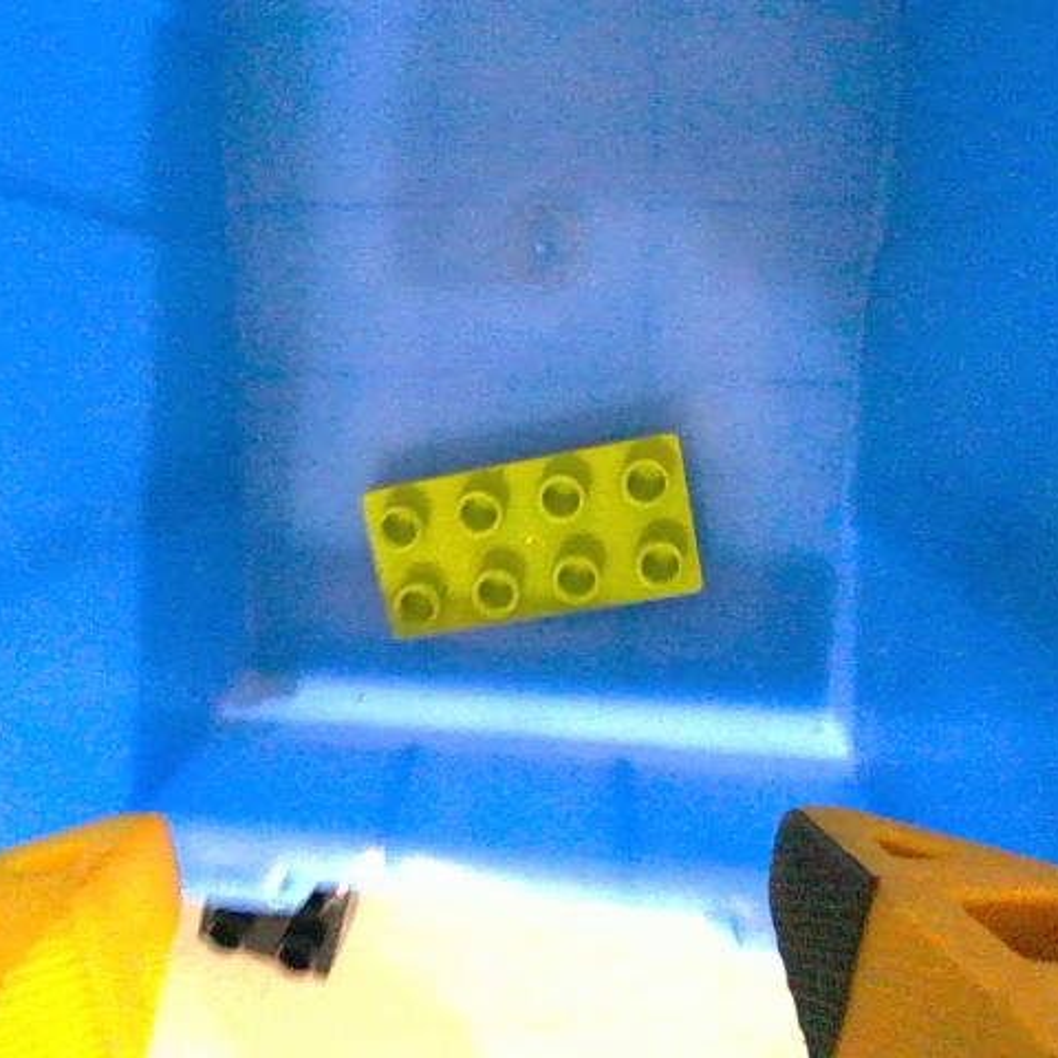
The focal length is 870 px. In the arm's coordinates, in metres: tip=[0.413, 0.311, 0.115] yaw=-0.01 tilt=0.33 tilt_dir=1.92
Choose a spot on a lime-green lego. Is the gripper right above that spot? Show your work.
Lime-green lego: pixel (534, 532)
Spot straight below the gripper: (526, 631)
Offset right in the image ~ 0.002 m
Offset up in the image ~ 0.022 m
Image right, in the arm's axes = (cos(yaw), sin(yaw)) = (cos(-0.01), sin(-0.01)) = (1.000, -0.010)
Image up, in the arm's axes = (-sin(yaw), cos(yaw)) = (0.010, 1.000)
Move = offset right * image right + offset up * image up = 0.002 * (1.000, -0.010) + 0.022 * (0.010, 1.000) = (0.002, 0.022) m
Target = tip + move = (0.413, 0.311) + (0.002, 0.022) = (0.415, 0.333) m
Length of the move = sqrt(0.002**2 + 0.022**2) = 0.022 m
Lined up (within 0.02 m)? 0.022 >= 0.02, so no
